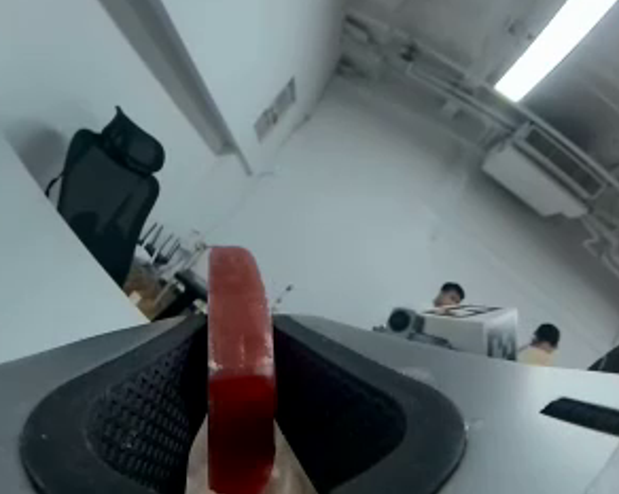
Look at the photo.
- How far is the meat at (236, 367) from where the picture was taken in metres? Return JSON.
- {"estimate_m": 0.08}
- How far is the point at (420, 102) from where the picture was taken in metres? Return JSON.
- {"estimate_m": 3.19}
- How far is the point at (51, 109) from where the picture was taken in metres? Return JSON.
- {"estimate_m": 0.88}
